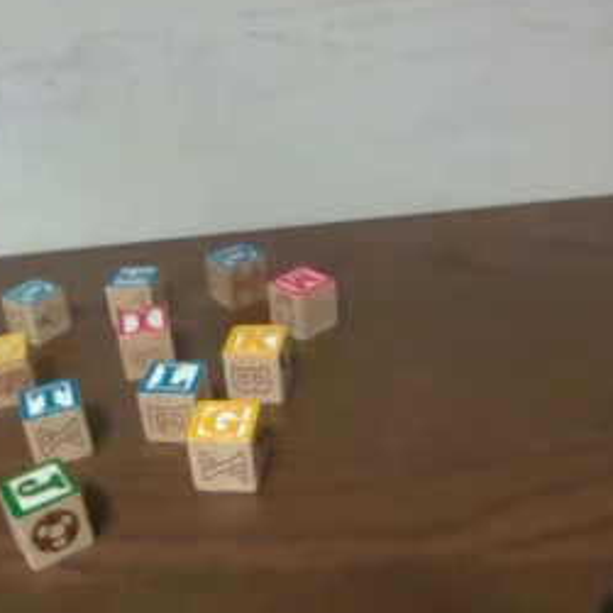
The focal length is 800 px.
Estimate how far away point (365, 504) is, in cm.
34.2
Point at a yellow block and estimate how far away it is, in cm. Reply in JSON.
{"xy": [223, 416], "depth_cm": 35.7}
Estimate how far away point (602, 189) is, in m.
0.578
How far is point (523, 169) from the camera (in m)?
0.575
